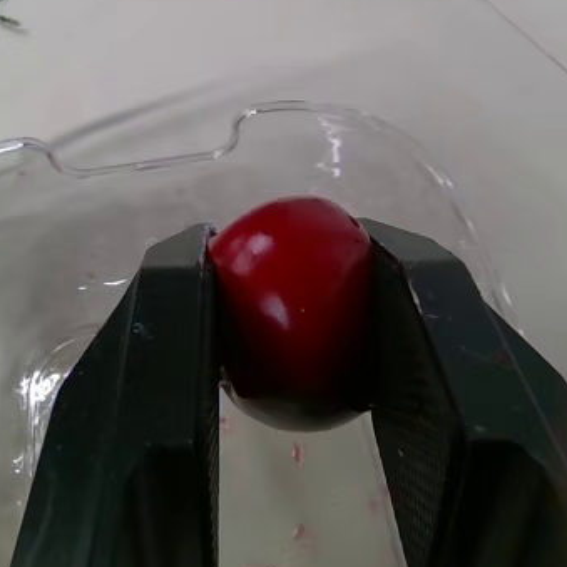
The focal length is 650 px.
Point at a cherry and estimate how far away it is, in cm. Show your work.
Pixel: (291, 308)
Edge pixels: (291, 198), (291, 429)
Size in the image = 429 - 198 = 231 px
Physical size ≈ 3.0 cm
Depth = focal length × physical size / size in the image = 650 × 3.0 / 231 = 8.4 cm
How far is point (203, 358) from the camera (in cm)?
6.5
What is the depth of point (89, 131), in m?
0.28
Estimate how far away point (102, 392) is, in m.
0.06
